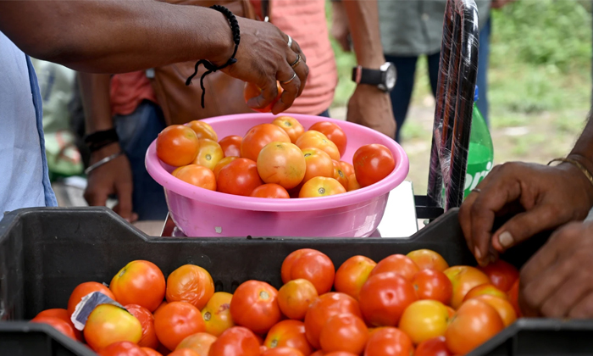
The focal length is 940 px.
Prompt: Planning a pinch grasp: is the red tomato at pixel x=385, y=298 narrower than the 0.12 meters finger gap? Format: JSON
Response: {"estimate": true}

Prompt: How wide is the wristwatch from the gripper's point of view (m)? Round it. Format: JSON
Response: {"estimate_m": 0.04}

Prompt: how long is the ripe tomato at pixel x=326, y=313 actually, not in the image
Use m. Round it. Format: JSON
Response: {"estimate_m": 0.06}

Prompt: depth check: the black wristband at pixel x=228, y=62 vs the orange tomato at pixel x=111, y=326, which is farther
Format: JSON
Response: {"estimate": "black wristband"}

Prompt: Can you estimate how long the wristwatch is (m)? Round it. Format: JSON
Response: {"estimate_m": 0.08}

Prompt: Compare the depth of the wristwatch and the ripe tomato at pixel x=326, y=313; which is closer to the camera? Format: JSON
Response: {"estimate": "ripe tomato"}

